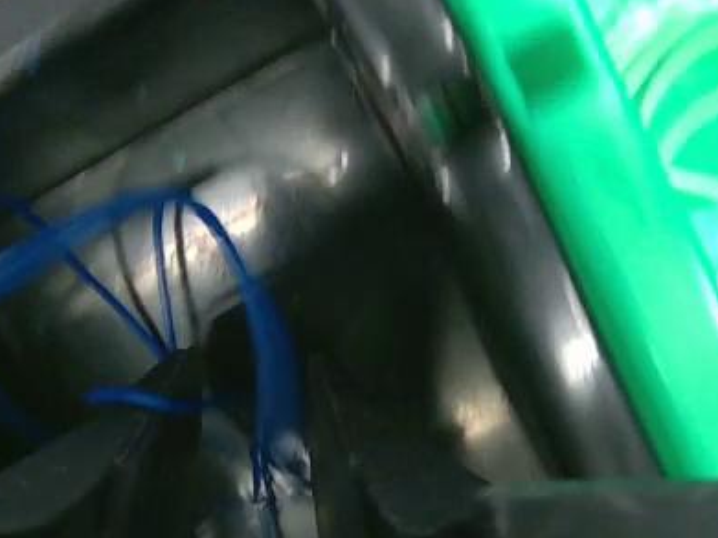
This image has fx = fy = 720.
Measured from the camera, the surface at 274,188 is 0.150 metres away.
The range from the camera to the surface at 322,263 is 0.152 metres.
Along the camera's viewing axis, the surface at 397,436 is 0.097 metres out.
